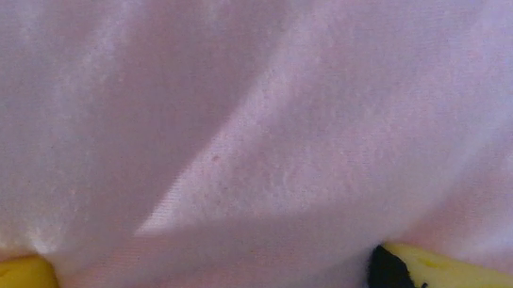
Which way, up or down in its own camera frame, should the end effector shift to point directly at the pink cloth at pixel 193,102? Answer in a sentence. Nudge it up.
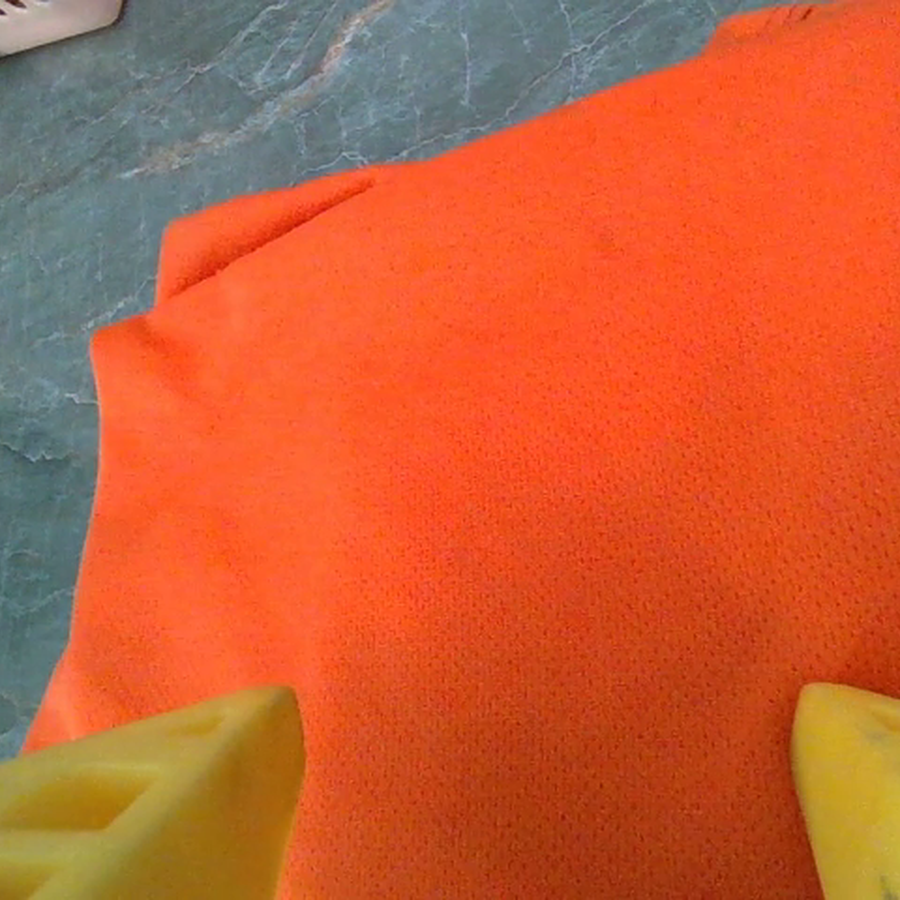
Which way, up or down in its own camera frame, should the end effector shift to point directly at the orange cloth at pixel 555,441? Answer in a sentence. Nudge it up.
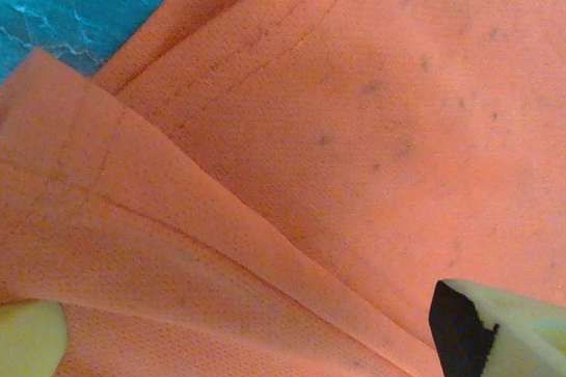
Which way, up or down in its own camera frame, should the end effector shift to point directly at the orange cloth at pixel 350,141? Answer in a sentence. Nudge it up.
